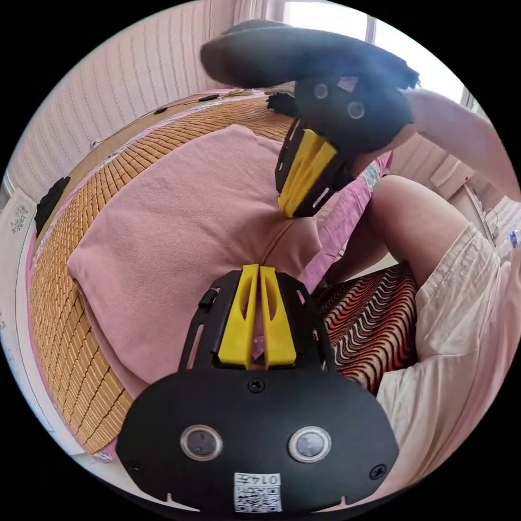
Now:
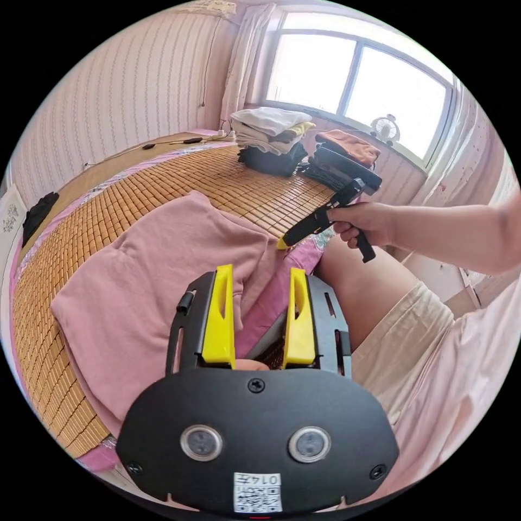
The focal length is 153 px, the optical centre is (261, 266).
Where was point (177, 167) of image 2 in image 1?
[201, 118]
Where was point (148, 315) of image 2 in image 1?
[199, 238]
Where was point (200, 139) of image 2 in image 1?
[217, 96]
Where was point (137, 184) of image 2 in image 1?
[159, 137]
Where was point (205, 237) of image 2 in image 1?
[259, 159]
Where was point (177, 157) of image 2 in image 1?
[196, 111]
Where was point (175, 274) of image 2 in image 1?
[230, 192]
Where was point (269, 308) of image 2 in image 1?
[334, 235]
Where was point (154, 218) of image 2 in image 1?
[194, 146]
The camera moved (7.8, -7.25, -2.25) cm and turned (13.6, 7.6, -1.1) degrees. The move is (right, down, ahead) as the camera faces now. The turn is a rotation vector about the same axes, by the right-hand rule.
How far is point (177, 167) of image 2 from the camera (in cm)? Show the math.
In image 1: (201, 118)
Lens distortion: too large to triangulate
Estimated depth: about 58.1 cm
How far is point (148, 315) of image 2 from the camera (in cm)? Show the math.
In image 1: (199, 238)
Lens distortion: too large to triangulate
Estimated depth: about 19.9 cm
